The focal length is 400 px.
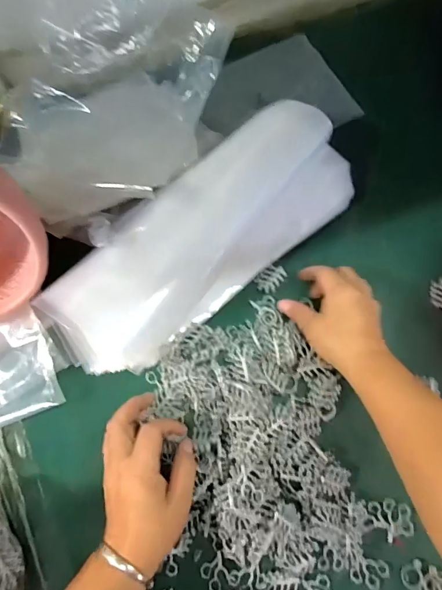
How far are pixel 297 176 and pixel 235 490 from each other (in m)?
0.31

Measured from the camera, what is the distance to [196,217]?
392 mm

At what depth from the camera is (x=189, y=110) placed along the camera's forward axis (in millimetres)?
468

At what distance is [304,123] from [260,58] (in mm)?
170

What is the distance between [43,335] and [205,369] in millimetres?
168

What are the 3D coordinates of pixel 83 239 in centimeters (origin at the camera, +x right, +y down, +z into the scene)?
(-13.7, -5.5, 39.8)

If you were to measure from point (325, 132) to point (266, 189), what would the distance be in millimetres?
102

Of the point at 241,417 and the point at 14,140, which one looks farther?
the point at 14,140

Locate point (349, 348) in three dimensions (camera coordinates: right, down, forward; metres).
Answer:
(0.112, 0.047, 0.349)

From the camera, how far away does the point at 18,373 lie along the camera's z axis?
39.7 centimetres

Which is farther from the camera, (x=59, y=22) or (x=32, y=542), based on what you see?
(x=59, y=22)

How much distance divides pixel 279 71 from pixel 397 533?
54.6cm

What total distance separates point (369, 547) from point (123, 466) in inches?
9.62

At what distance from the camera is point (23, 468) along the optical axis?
390 mm

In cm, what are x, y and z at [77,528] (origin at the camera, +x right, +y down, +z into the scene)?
(-13.6, 22.2, 37.9)

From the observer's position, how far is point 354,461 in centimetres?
40.3

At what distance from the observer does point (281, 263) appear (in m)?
0.46

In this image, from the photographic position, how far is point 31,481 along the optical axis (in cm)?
38.8

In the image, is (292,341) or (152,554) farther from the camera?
(292,341)

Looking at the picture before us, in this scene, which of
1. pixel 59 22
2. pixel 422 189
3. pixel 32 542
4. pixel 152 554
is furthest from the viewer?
pixel 422 189

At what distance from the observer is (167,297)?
0.38 metres

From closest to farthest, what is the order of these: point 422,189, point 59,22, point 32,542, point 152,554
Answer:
1. point 152,554
2. point 32,542
3. point 59,22
4. point 422,189

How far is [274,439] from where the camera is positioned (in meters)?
0.39
